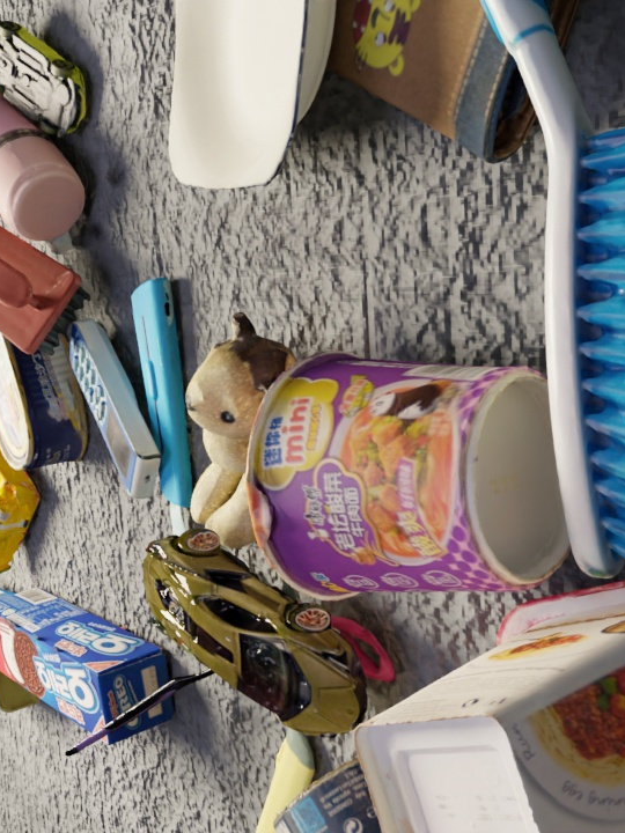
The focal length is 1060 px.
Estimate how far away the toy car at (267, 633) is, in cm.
56.8
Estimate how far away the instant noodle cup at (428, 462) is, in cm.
43.2
